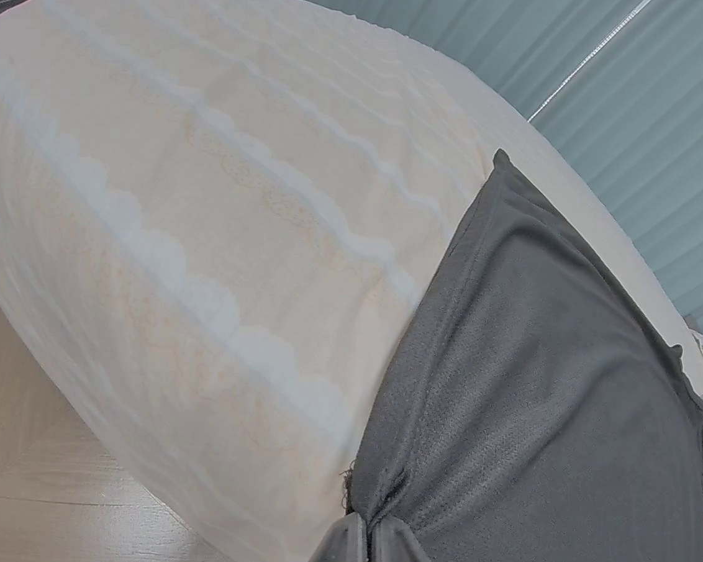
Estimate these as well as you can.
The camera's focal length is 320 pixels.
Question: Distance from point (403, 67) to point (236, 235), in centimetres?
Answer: About 48.7 cm.

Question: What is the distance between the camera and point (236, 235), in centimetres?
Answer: Depth: 13.0 cm.

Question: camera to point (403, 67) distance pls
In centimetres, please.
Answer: Estimated at 47.5 cm.

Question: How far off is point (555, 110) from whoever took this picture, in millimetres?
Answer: I'd estimate 1303 mm.

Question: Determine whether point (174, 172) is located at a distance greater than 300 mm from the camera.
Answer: No

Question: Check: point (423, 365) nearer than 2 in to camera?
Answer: No

